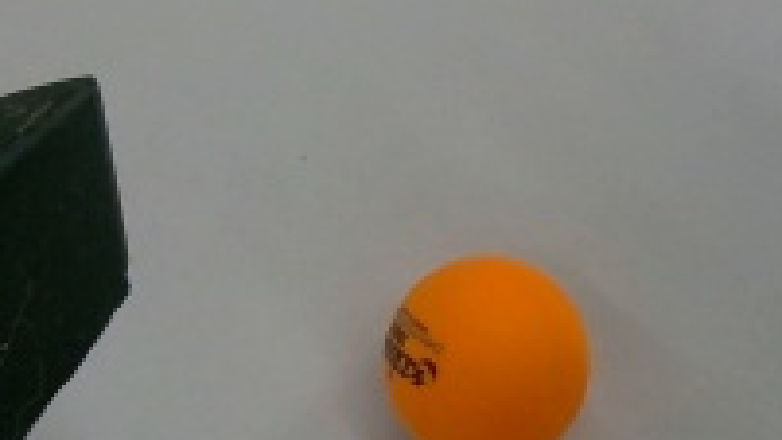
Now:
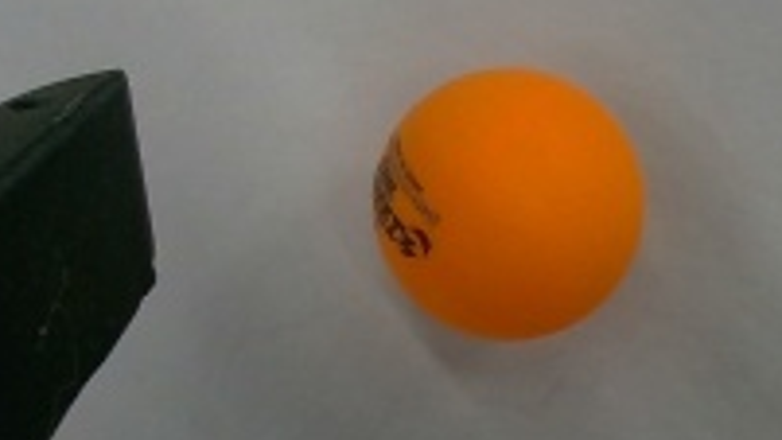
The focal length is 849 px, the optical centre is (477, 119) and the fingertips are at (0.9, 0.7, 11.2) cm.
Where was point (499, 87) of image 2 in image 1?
[484, 264]
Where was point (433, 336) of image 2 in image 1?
out of view
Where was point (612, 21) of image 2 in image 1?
[554, 241]
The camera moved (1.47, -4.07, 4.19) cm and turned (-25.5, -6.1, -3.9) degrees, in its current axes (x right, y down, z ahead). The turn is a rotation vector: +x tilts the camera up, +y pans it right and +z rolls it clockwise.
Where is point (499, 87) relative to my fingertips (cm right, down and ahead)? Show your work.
Match in image 1: (484, 264)
Lens distortion: small
With the camera's turn undone = (484, 264) rotated by (25.5, 6.1, 3.9) degrees = (581, -118)
Parallax in y = -118 - 87 = -205 px
Pixels from centre = -118 - 119 = -237 px
Depth = (focal length × move down - pixels from centre × move ahead) / parallax = (849 × (-4.07) - (-237) × 4.19) / (-205) = (-3455.43 - (-993.03)) / (-205) = -2462.4 / (-205) = 12.0 cm
Right of the camera = (x - centre x) × depth / focal length = (499 - 477) × 12.0 / 849 = 0.3 cm
Down from the camera = (y - centre y) × depth / focal length = (87 - 119) × 12.0 / 849 = -0.5 cm
From the fingertips = (right, down, depth) - fingertips = (0.3, -0.5, 12.0) - (0.9, 0.7, 11.2) = (-0.6, -1.2, 0.8) cm
Between the fingers? maybe
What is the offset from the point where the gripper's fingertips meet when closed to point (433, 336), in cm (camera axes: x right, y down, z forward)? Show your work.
Match in image 1: out of view, so can't triangulate
Estimated depth ≈ 14.5 cm
Right of the camera = (x - centre x) × depth / focal length = (433 - 477) × 14.5 / 849 = -0.8 cm
Down from the camera = (y - centre y) × depth / focal length = (336 - 119) × 14.5 / 849 = 3.7 cm
From the fingertips = (right, down, depth) - fingertips = (-0.8, 3.7, 14.5) - (0.9, 0.7, 11.2) = (-1.7, 3.0, 3.3) cm
Between the fingers? no
